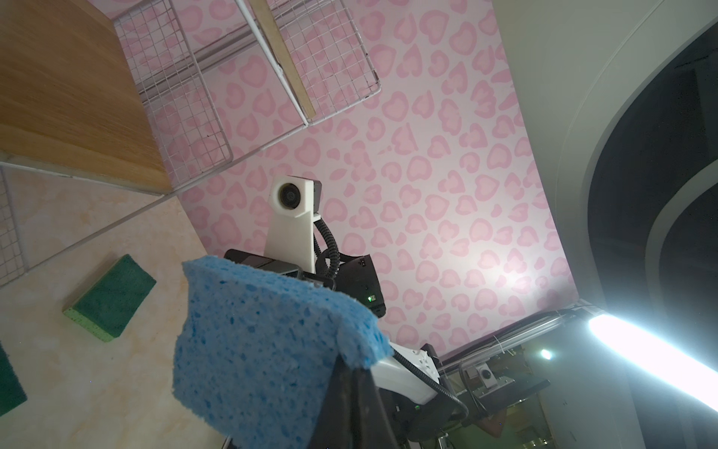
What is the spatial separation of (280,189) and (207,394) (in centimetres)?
15.1

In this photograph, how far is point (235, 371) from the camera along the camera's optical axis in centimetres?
10.1

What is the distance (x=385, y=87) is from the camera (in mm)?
667

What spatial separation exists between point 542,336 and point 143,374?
3.364 ft

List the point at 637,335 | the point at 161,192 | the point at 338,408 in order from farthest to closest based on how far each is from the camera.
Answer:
the point at 637,335
the point at 161,192
the point at 338,408

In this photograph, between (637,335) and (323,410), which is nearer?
(323,410)

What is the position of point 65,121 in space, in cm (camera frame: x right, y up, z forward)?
(-20.0, 6.8, 17.6)

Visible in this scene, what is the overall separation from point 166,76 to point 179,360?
2.429 ft

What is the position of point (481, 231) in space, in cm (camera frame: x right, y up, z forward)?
(39.4, -2.0, 74.4)

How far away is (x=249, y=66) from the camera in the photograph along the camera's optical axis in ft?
2.131

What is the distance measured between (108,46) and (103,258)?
32.4cm

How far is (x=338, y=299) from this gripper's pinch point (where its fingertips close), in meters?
0.024

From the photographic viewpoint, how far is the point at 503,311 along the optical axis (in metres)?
0.786

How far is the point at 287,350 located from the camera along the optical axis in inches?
3.72

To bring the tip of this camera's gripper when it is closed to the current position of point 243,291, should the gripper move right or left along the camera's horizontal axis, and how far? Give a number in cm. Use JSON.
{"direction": "left", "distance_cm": 4.3}

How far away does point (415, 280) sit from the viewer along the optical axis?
76.6 cm

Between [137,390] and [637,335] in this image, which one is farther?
[637,335]

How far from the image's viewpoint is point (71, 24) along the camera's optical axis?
21.5 centimetres

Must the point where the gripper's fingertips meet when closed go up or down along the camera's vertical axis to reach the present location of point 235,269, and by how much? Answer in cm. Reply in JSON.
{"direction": "up", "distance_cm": 3.1}

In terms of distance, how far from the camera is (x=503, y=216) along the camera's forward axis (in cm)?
73.8

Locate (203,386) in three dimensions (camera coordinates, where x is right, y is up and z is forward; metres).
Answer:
(-0.062, -0.064, 0.106)

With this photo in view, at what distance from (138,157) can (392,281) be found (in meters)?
0.666

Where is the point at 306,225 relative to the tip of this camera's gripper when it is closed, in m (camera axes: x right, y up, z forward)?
(-0.038, 0.050, 0.134)

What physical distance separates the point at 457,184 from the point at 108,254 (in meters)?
0.793

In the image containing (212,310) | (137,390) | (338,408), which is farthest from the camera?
(137,390)

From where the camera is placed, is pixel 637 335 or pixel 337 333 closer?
pixel 337 333

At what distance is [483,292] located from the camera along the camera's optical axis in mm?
774
